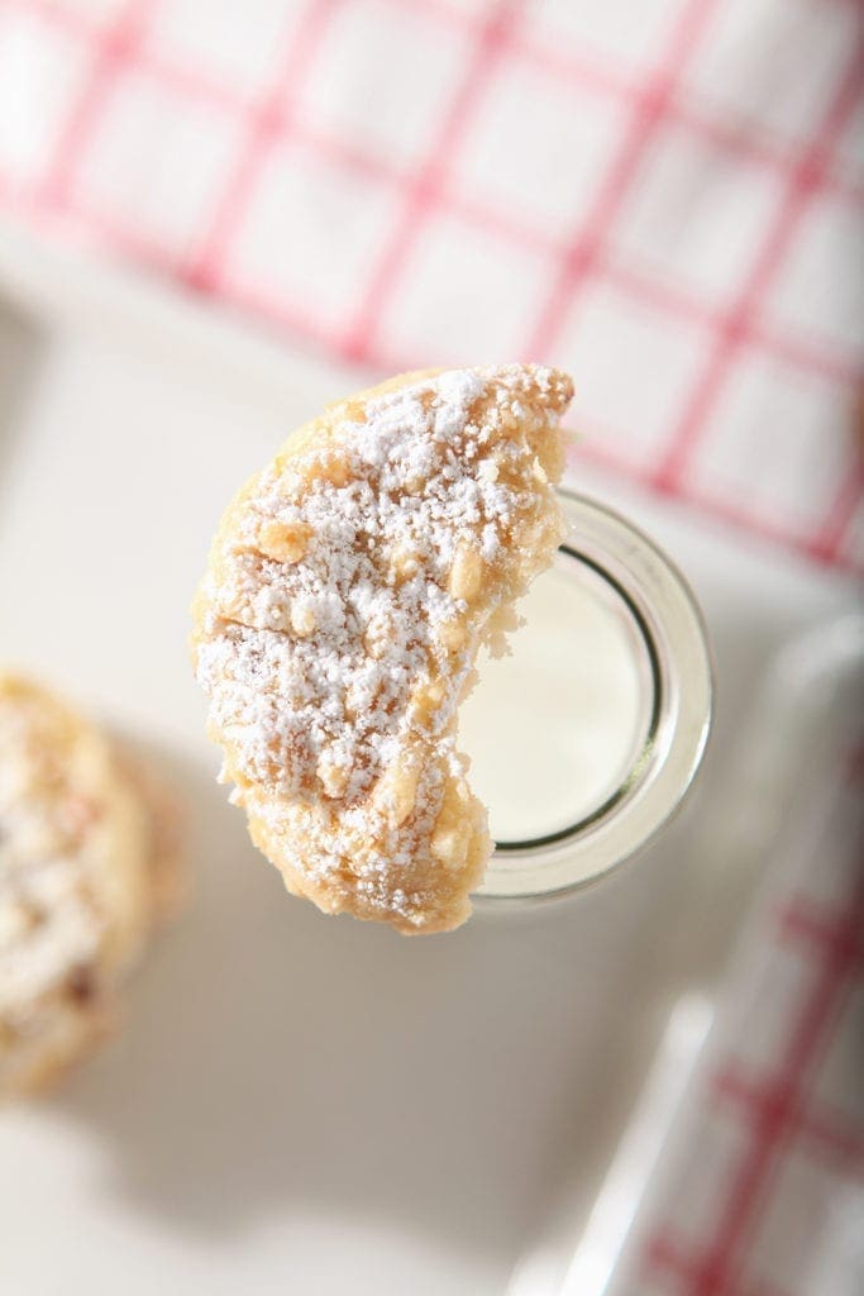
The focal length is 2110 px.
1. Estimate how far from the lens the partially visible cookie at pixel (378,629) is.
Roughly 21.0 cm
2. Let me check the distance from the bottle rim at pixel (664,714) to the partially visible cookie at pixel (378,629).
Roughly 4.7 cm
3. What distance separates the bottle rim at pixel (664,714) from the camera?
Roughly 24.3 cm
